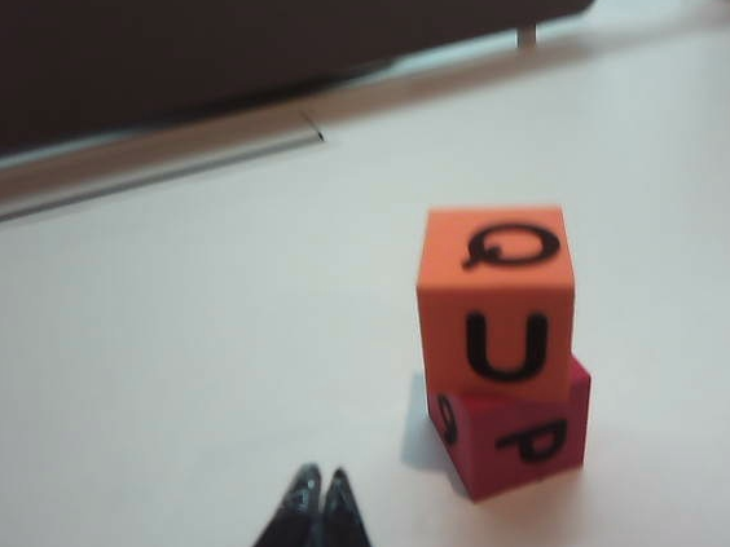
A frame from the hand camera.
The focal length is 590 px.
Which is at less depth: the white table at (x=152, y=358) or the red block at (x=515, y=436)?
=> the red block
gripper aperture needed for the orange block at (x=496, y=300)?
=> 5 cm
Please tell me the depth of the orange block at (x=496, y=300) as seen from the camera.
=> 20 cm
